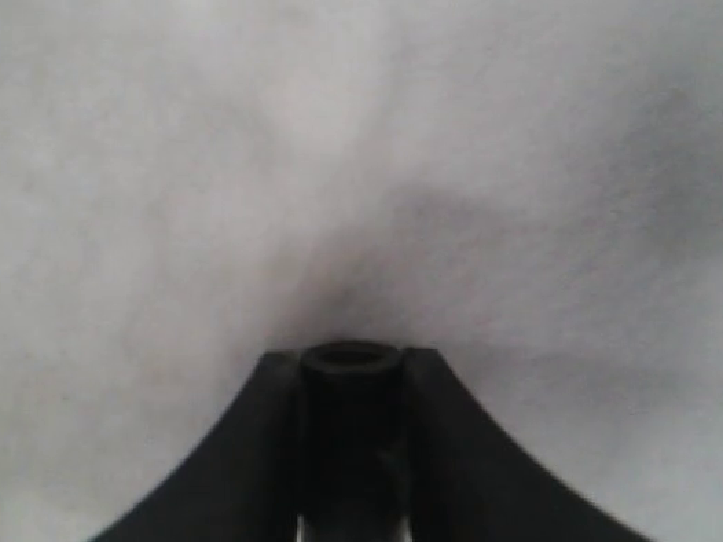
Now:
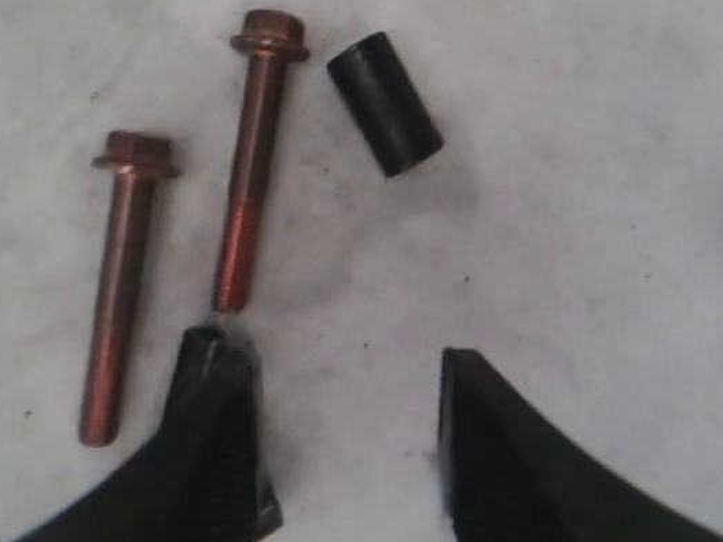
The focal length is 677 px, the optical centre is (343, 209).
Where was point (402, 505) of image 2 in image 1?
out of view
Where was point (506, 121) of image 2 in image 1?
[89, 440]
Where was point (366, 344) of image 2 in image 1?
out of view
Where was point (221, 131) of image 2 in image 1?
out of view
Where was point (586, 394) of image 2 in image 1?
out of view
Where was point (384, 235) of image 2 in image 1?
out of view
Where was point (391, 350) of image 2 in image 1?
out of view
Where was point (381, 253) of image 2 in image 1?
out of view
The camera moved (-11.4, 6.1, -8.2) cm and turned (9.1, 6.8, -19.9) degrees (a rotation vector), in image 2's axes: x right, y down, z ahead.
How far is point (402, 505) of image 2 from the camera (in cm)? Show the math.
Same point in image 1: out of view, so can't triangulate
Depth ~ 18.2 cm
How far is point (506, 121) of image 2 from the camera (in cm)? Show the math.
Same point in image 1: (89, 440)
Lens distortion: small
Without the rotation = (89, 440) rotated by (-9.1, -6.8, 19.9) degrees = (-119, 453)
Parallax in x = -119 - 506 = -625 px
Pixels from centre = -119 - 343 = -462 px
Depth = (focal length * move right - pixels from centre * move ahead) / parallax = (677 * (-11.4) - (-462) * (-8.2)) / (-625) = (-7717.8 - 3788.4) / (-625) = -11506.2 / (-625) = 18.4 cm
